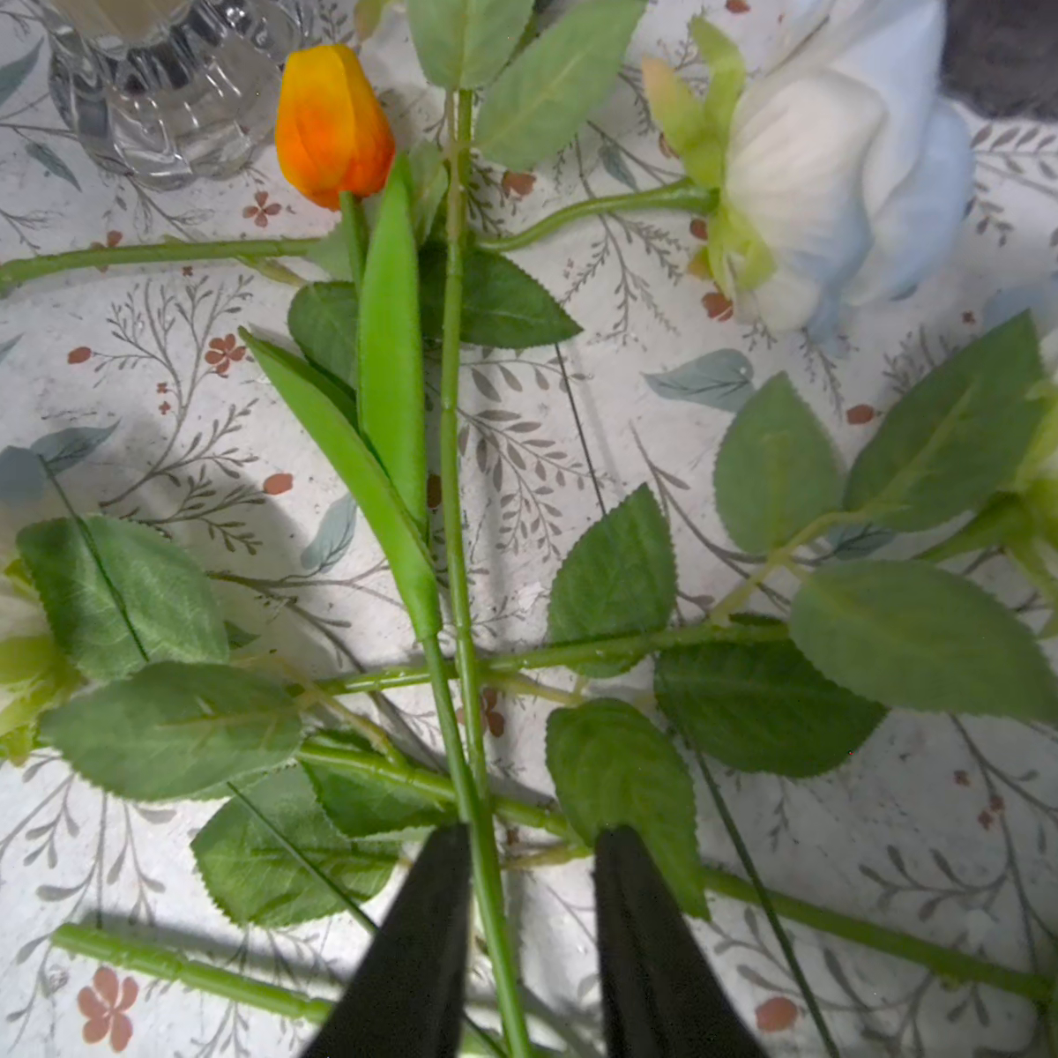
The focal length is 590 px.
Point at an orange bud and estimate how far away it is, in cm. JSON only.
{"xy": [331, 126], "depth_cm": 17.0}
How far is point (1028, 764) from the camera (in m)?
0.155
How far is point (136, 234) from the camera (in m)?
0.202
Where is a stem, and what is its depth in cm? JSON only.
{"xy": [543, 229], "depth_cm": 19.0}
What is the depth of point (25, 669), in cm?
14.1
